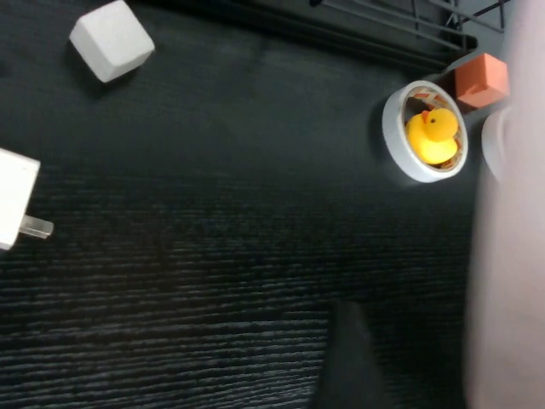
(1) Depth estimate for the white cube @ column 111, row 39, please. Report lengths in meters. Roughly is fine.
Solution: 0.32 meters
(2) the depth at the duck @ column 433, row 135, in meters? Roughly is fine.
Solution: 0.46 meters
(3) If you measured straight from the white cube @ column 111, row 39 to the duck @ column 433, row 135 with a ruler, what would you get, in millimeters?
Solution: 285 millimeters
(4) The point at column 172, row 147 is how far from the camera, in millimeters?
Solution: 353 millimeters
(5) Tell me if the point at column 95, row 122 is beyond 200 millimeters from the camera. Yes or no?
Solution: Yes
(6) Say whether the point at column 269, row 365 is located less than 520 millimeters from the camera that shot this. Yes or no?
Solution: Yes
